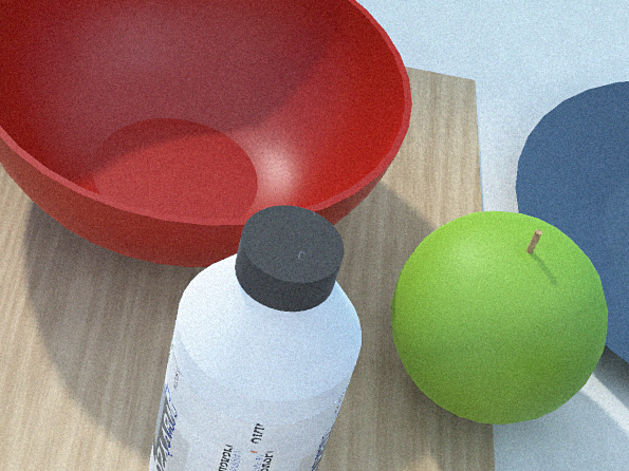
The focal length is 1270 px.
Q1. From where this photo was taken, how far away is the bowl located at [184, 106]?
A1. 22.5 inches

Q2. Depth to the bottle located at [258, 361], please.
A2. 14.5 inches

Q3. Less than 30 inches from the camera: is that where pixel [522, 343] is?
A3. yes

Q4. What depth would a depth sensor at the camera report for pixel [233, 162]?
A4. 21.9 inches

Q5. Which object lies further away from the lens, pixel [457, 239] or pixel [78, 79]?
A5. pixel [78, 79]

Q6. is pixel [618, 285] closer than 10 inches to the camera
A6. no

